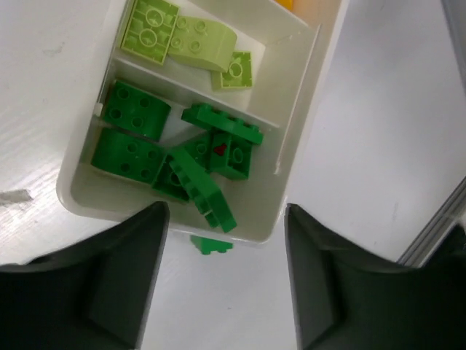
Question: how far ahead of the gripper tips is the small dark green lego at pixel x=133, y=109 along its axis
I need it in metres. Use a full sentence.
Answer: In the gripper's forward direction, the gap from the tips to the small dark green lego at pixel x=133, y=109 measures 0.094 m.

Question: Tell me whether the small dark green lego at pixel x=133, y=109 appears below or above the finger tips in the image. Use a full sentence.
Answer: The small dark green lego at pixel x=133, y=109 appears above the finger tips in the image.

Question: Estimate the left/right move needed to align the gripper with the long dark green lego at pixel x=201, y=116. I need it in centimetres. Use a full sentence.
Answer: To be in line with the long dark green lego at pixel x=201, y=116, the fingertips should slide 1.8 cm left.

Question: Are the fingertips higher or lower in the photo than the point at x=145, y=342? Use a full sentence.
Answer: In the photo, the fingertips appear higher than the point at x=145, y=342.

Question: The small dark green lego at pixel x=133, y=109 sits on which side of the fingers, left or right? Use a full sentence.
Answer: For alignment with the small dark green lego at pixel x=133, y=109, the direction of travel is left.

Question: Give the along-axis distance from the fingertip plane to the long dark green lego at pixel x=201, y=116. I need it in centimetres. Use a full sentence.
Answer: The fingertips would draw even with the long dark green lego at pixel x=201, y=116 after a forward move of 9.0 cm.

